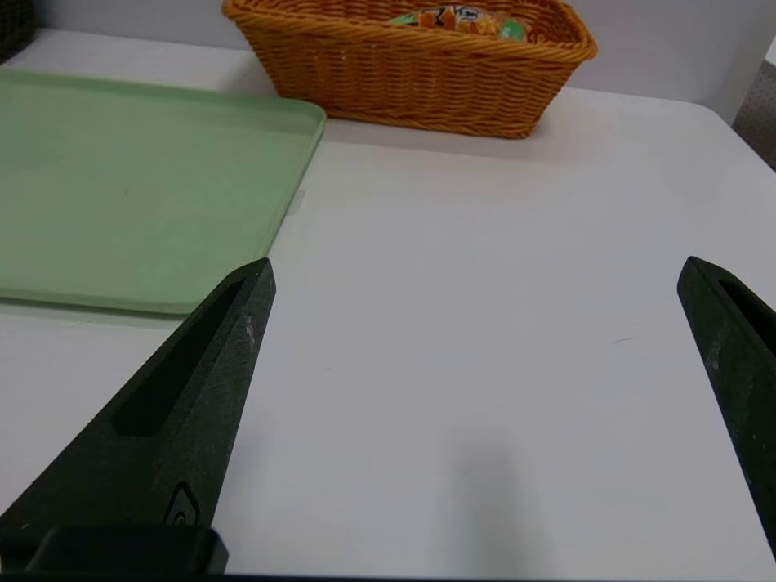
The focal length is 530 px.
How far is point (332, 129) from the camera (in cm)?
44.5
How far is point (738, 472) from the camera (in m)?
0.227
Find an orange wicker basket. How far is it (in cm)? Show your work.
Location: (390, 74)
Opposite edges: (265, 69), (575, 69)
Apparent span = 575 − 265 = 310 px
Actual span ≈ 24.9 cm
Distance from the camera = focal length × actual span ÷ apparent span = 530 × 24.9 ÷ 310 = 42.6 cm
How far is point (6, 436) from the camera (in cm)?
20.6
